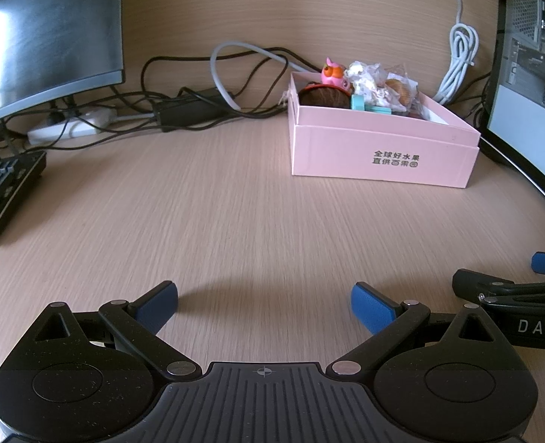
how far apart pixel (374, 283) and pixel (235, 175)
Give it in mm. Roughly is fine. about 161 millimetres
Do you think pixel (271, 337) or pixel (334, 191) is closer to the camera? pixel (271, 337)
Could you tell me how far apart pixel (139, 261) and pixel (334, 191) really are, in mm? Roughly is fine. about 170 millimetres
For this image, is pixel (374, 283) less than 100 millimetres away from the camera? no
